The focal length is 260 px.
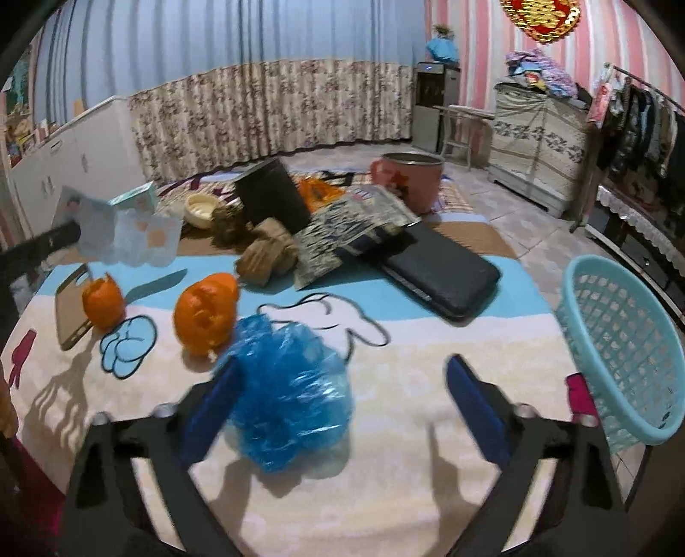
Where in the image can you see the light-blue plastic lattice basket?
(621, 343)

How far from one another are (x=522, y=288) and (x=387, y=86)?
288.6 cm

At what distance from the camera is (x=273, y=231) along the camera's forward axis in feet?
0.70

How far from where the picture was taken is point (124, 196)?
335mm

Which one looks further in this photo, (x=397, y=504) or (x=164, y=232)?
(x=164, y=232)

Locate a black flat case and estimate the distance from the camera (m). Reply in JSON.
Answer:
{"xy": [445, 274], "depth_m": 0.209}

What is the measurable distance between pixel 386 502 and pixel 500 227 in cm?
151.1

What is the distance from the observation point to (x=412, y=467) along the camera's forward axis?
11.3 cm

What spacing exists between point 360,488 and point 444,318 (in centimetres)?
13.6

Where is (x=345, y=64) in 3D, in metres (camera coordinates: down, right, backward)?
(-2.088, 0.020, -1.919)

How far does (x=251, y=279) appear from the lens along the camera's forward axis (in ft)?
0.71

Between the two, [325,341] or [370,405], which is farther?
[325,341]

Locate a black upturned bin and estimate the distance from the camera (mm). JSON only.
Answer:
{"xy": [274, 196], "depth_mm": 241}

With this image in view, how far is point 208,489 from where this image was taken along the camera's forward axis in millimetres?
96

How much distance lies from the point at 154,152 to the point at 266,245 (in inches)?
89.20

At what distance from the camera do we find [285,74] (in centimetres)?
176.5

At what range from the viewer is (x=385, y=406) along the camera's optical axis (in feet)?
0.47

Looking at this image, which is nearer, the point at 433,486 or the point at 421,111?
the point at 433,486

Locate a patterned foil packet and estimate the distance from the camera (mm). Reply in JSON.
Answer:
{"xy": [355, 226], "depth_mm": 227}

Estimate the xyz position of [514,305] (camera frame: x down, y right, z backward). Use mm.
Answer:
(22, 154, -201)

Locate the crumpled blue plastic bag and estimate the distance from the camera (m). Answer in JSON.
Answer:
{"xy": [291, 386], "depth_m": 0.110}

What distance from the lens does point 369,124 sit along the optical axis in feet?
8.01
